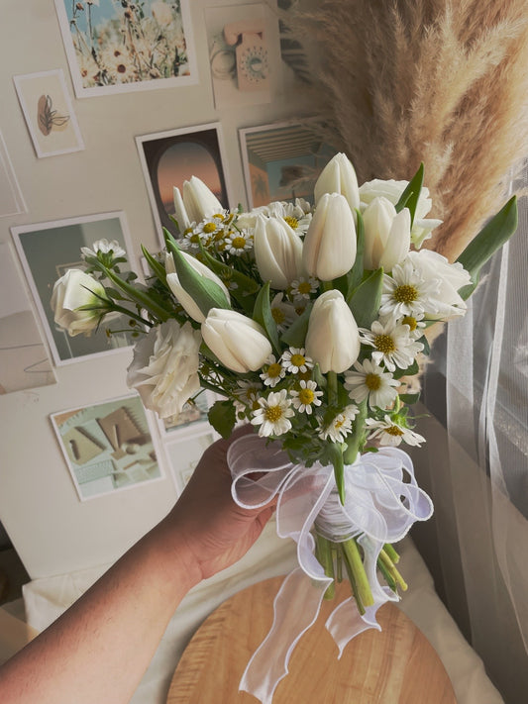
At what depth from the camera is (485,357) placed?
2.86 feet

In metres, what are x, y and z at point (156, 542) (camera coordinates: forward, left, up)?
(0.81, 0.16, -0.29)

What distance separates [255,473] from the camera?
750 millimetres

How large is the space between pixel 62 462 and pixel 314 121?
0.93m

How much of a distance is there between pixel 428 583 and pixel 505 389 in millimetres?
582

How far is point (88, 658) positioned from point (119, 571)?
115mm

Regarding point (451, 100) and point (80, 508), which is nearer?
point (451, 100)

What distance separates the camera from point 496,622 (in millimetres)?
1046

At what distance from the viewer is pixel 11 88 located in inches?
34.2

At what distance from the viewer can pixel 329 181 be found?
0.52m

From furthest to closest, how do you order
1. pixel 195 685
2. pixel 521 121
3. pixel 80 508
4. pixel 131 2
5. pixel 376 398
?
pixel 80 508
pixel 195 685
pixel 131 2
pixel 521 121
pixel 376 398

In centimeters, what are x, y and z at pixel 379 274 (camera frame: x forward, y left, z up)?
(45, -10, 6)

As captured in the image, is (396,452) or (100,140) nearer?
(396,452)

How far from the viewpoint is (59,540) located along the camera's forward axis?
4.58 ft

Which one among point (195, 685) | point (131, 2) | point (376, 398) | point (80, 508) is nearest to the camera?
point (376, 398)

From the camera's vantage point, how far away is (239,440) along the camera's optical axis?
2.39ft

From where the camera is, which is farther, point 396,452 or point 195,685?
point 195,685

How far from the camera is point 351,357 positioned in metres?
0.47

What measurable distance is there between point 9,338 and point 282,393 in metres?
0.78

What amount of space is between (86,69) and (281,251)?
0.60 m

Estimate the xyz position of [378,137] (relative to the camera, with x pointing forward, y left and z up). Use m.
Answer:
(0.80, -0.17, 0.32)

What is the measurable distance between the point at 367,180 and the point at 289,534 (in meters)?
0.54

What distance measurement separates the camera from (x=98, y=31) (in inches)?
33.3
